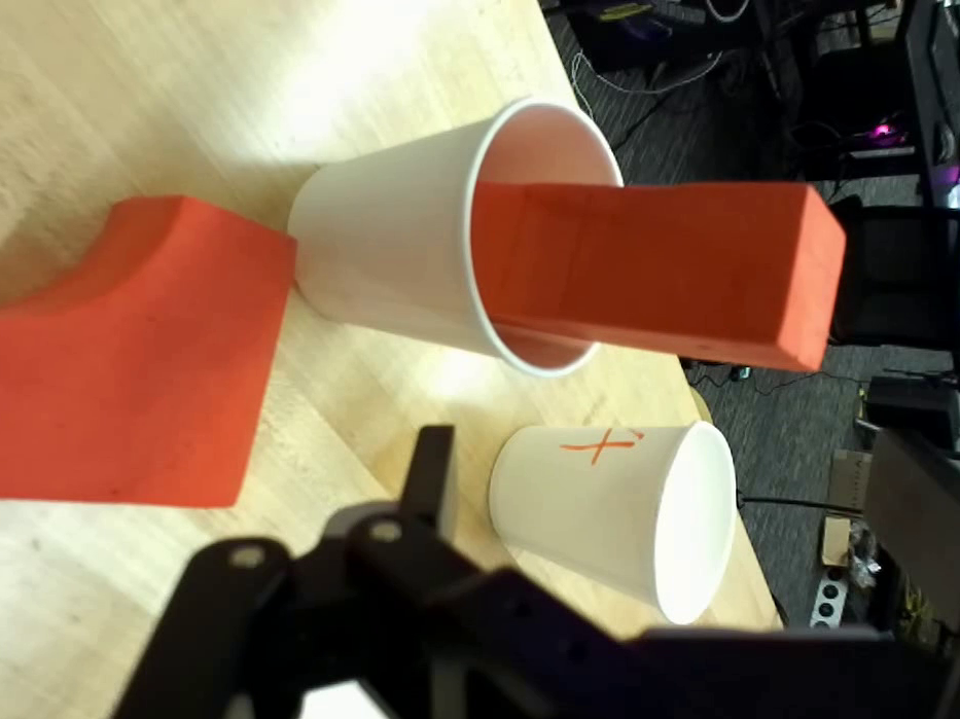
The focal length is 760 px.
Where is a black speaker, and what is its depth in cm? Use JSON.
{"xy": [912, 404], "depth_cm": 466.8}
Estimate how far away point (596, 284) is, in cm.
18.9
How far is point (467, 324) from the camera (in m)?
0.197
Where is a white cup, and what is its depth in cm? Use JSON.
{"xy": [610, 497], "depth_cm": 30.0}
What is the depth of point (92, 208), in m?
0.202
